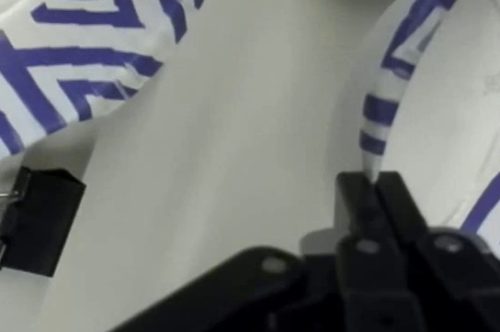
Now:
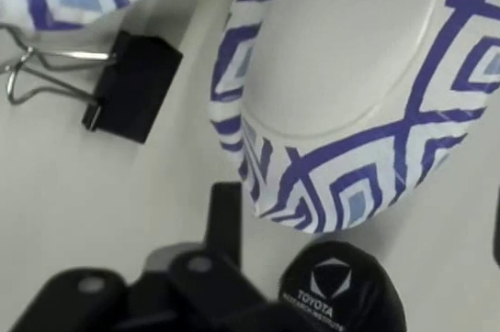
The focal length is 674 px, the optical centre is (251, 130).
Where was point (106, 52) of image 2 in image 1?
[8, 190]
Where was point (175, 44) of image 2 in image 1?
[78, 175]
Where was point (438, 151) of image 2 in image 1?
hidden
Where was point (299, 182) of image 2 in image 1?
hidden
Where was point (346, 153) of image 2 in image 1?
hidden
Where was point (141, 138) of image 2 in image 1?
[48, 272]
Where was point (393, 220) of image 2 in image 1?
hidden
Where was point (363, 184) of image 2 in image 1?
hidden
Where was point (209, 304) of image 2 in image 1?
on the gripper
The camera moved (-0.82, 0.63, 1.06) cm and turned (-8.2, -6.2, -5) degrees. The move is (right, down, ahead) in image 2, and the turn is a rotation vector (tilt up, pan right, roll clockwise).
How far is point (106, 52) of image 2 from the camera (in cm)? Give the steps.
Match in image 1: (8, 190)
Lens distortion: small
Without the rotation = (8, 190) rotated by (8.2, 6.2, 5) degrees = (88, 75)
Parallax in y = 75 − 52 = 23 px
Pixels from centre = 75 − 130 = -55 px
Depth = (focal length × move down − pixels from centre × move ahead) / parallax = (674 × 0.63 − (-55) × 1.06) / 23 = (424.62 − (-58.3)) / 23 = 482.92 / 23 = 21.0 cm
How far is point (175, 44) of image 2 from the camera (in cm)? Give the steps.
Match in image 1: (78, 175)
Lens distortion: small
Without the rotation = (78, 175) rotated by (8.2, 6.2, 5) degrees = (155, 67)
Parallax in y = 67 − 44 = 23 px
Pixels from centre = 67 − 130 = -63 px
Depth = (focal length × move down − pixels from centre × move ahead) / parallax = (674 × 0.63 − (-63) × 1.06) / 23 = (424.62 − (-66.78)) / 23 = 491.4 / 23 = 21.4 cm
